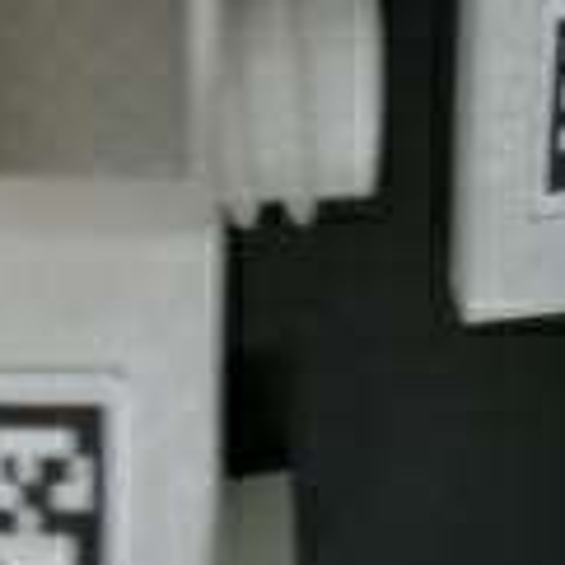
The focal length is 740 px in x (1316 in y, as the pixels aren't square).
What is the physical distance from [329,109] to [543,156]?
56 millimetres

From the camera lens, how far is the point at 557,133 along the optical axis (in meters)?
0.146

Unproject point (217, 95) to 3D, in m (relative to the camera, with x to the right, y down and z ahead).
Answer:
(-0.010, -0.015, 0.106)

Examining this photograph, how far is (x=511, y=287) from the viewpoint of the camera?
153 mm

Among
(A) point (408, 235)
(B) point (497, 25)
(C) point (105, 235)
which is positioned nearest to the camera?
(C) point (105, 235)

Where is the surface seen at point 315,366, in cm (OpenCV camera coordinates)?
(0.7, 1.1, 16.8)

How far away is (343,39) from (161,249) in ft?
0.116

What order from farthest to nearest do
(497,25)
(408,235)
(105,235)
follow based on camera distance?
(408,235)
(497,25)
(105,235)

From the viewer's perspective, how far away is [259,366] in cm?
16.7

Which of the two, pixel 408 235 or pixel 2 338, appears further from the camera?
pixel 408 235

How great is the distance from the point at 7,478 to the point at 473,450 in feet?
0.363

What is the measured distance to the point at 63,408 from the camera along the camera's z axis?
101 mm

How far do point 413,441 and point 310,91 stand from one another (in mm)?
77

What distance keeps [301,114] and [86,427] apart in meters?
0.041

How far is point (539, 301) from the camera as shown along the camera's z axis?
0.154 meters

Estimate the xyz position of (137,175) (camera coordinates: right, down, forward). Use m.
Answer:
(-0.030, -0.013, 0.152)

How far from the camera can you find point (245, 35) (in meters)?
0.112

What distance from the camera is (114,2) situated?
5.68 inches

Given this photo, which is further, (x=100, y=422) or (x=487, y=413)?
(x=487, y=413)

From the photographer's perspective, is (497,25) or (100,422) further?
(497,25)

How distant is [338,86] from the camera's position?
0.113 m

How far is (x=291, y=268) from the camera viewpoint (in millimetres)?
162
